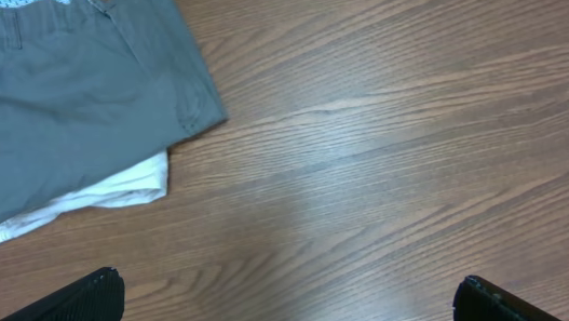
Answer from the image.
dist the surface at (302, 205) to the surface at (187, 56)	0.234 metres
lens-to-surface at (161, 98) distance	0.403 metres
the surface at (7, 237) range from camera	0.437 metres
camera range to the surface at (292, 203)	0.442 metres
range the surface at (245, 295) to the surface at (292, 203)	0.127 metres
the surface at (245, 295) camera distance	0.433 metres
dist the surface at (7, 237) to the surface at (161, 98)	0.265 metres
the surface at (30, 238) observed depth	0.449 metres
